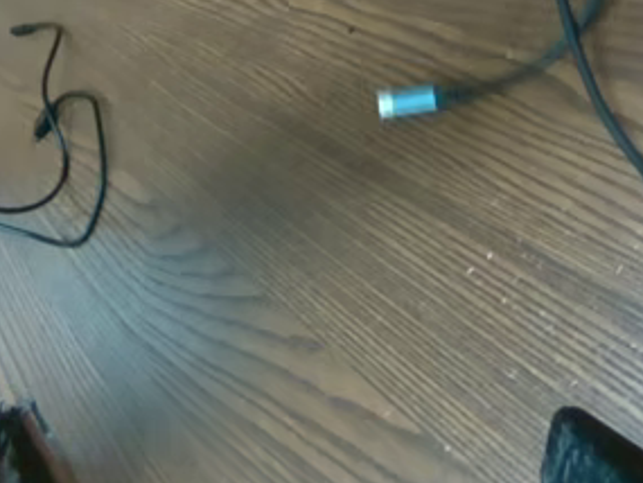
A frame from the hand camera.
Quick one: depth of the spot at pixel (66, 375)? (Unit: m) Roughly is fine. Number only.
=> 0.52
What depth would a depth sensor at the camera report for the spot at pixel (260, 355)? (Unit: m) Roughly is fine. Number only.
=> 0.39
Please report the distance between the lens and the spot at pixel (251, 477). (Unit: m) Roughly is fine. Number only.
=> 0.38
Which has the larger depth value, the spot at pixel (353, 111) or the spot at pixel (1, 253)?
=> spot at pixel (1, 253)
